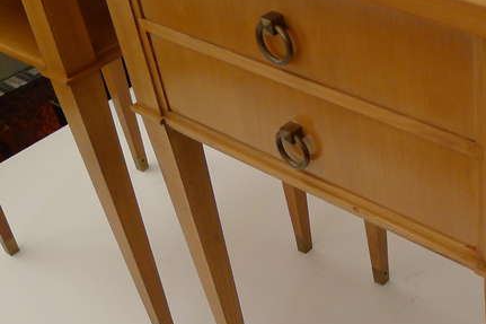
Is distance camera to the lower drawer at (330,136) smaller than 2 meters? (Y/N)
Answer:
Y
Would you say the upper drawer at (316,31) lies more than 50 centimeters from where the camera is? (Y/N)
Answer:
Y
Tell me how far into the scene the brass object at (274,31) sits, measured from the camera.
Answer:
Maybe 112.3 centimeters.
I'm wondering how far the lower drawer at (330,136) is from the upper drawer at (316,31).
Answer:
They're about 11.4 centimeters apart.
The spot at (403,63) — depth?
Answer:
105.9 centimeters or so.
